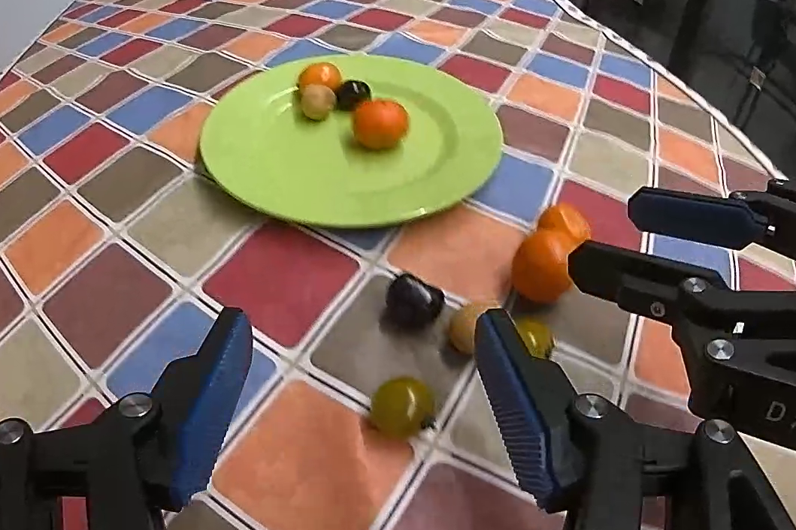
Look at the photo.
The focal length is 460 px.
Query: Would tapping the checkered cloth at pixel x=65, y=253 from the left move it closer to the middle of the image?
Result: yes
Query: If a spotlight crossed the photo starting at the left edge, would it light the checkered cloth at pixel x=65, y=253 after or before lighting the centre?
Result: before
